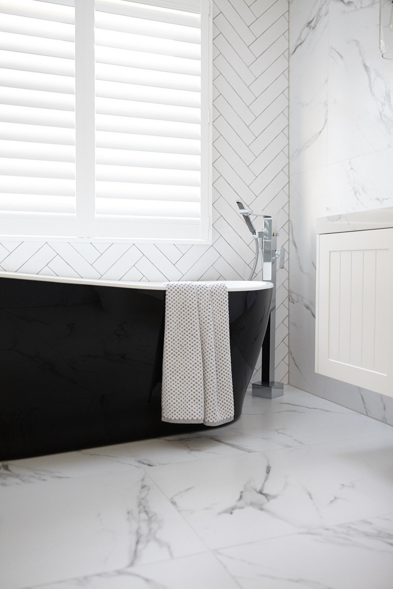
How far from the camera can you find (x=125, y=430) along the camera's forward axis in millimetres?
1890

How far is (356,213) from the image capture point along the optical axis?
69.9 inches

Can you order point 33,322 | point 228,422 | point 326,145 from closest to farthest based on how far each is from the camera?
point 33,322
point 228,422
point 326,145

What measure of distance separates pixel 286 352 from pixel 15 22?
231 cm

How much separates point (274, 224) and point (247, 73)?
968 mm

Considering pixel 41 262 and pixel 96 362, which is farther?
pixel 41 262

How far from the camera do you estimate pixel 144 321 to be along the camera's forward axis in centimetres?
182

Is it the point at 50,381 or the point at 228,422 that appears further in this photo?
the point at 228,422

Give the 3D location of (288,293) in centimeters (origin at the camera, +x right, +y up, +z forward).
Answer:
(57, 1, 297)

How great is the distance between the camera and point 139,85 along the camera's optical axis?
8.41ft

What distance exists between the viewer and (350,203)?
2.42 m

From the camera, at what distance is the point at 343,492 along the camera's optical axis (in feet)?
4.95

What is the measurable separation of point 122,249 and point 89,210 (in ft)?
0.89

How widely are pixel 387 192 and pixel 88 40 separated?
1.68 metres

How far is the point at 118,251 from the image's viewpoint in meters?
2.59

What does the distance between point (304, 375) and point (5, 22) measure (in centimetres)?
243

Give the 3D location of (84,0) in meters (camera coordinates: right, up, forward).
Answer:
(-0.57, 1.50, 2.44)

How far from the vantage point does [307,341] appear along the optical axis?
2777mm

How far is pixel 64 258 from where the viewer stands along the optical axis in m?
2.50

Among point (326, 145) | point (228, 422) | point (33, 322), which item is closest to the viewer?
point (33, 322)

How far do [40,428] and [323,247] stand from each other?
4.29 ft

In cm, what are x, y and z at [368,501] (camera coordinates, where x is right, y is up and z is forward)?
(52, -63, 145)
